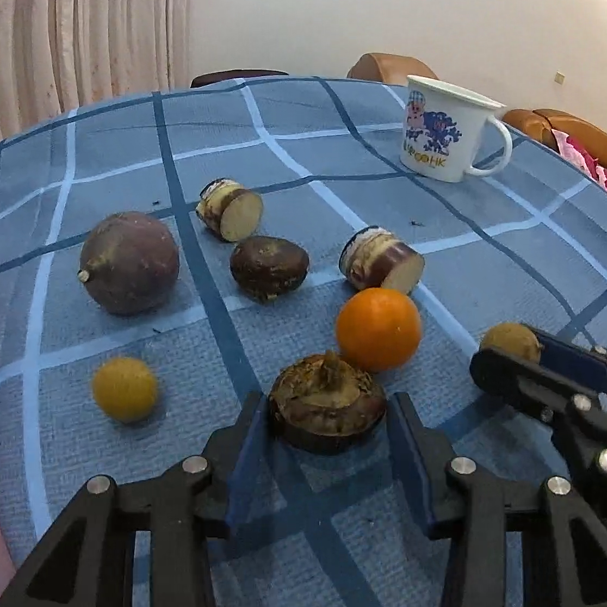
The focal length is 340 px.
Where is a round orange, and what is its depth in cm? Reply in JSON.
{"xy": [377, 329], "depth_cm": 12.6}
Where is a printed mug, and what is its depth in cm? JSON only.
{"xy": [444, 120], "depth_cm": 25.3}
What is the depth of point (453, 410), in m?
0.134
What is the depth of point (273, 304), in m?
0.164
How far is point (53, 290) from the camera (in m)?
0.151
